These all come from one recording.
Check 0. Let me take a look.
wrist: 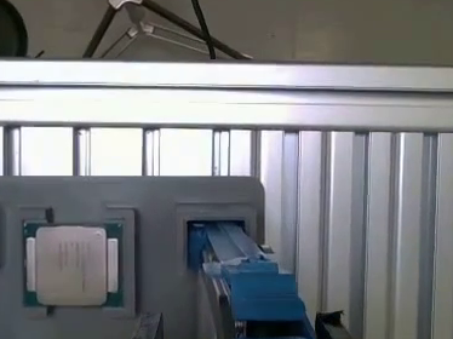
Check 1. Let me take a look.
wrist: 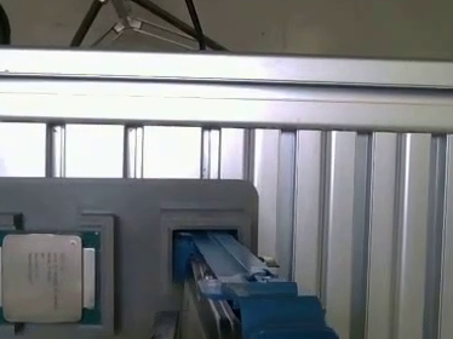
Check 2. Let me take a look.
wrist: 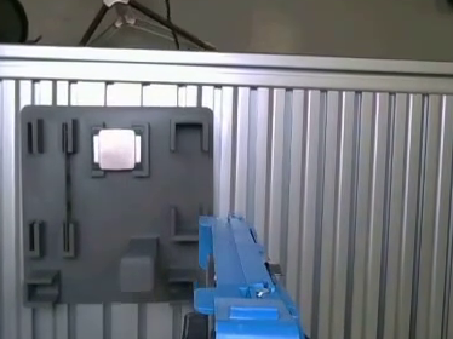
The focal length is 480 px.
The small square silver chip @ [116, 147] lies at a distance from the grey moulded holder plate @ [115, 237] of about 9.7 centimeters.
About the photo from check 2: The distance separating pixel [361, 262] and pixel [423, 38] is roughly 108.1 centimeters.
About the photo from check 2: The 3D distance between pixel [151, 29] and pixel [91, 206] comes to 86.4 centimeters.
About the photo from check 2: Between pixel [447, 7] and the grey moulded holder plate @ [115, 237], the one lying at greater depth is pixel [447, 7].
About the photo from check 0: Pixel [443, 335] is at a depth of 28.4 centimeters.
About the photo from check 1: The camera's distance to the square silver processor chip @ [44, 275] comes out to 22.2 centimeters.
